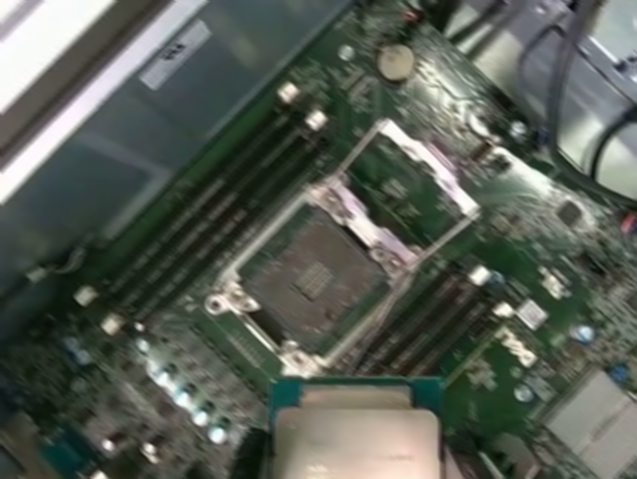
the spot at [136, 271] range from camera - 31.8 centimetres
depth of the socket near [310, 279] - 31.5 centimetres
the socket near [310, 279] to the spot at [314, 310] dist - 1.7 centimetres
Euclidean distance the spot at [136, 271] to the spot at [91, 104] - 16.1 centimetres
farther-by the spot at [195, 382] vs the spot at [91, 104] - 14.8 centimetres
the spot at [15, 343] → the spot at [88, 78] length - 20.7 centimetres
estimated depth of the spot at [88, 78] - 16.9 centimetres
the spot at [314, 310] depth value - 31.5 centimetres
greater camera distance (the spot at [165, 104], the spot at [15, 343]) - the spot at [15, 343]
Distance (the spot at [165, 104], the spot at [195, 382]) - 15.3 centimetres
